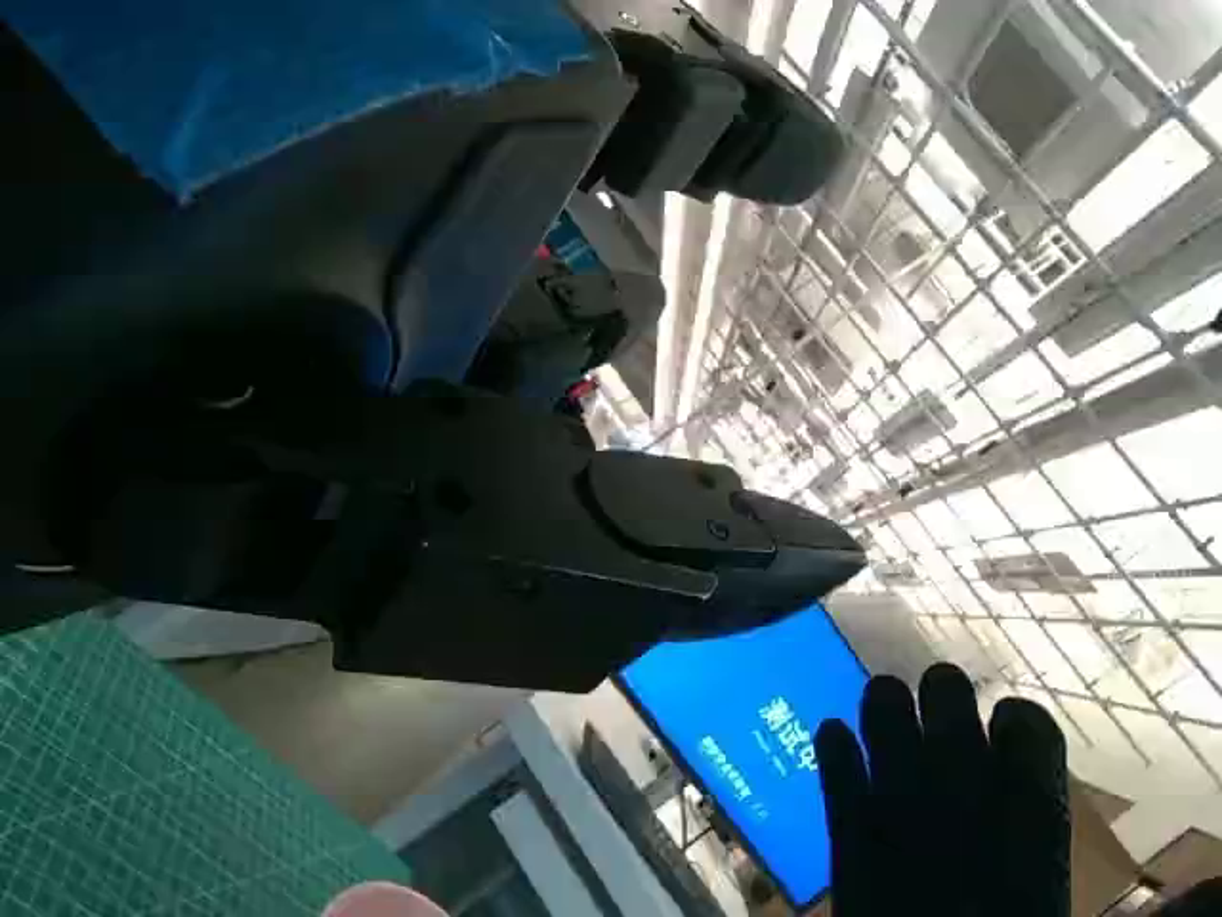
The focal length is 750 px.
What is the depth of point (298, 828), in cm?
44.1
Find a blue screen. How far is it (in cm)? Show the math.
Pixel: (774, 755)
Edge pixels: (708, 794), (864, 668)
Apparent span = √((864 − 708)² + (794 − 668)²) = 201 px
Real span ≈ 32.8 cm
Depth = focal length × real span / apparent span = 750 × 32.8 / 201 = 122.4 cm
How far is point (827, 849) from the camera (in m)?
1.183
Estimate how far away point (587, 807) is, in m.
1.015
